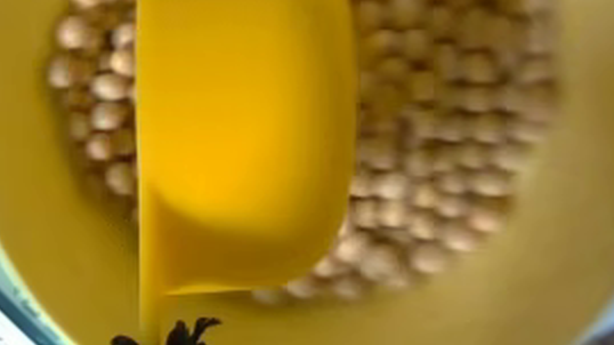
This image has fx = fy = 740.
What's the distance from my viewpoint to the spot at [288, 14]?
Around 10.5 cm.
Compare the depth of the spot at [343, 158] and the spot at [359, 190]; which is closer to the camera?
The spot at [343, 158].
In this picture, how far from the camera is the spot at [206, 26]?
Around 10.1 cm.
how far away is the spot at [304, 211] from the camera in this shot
Around 10.7 cm.
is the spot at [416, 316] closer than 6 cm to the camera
No.
